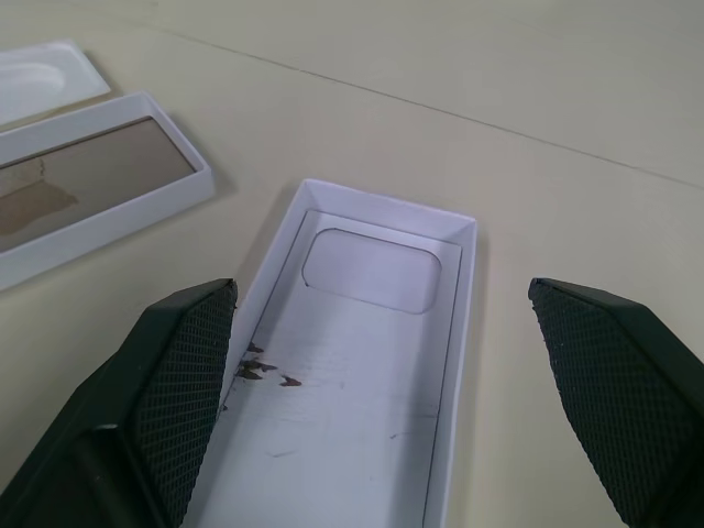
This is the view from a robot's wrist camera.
closer to viewer the surface at x=261, y=501 vs the surface at x=197, y=395: The surface at x=197, y=395.
the surface at x=134, y=370 camera depth: 62 millimetres.
the surface at x=616, y=308 z-depth: 74 millimetres.
nearer the camera, the surface at x=670, y=339 or the surface at x=343, y=420: The surface at x=670, y=339.
straight-line distance the surface at x=330, y=448 to the surface at x=134, y=370: 127 millimetres.
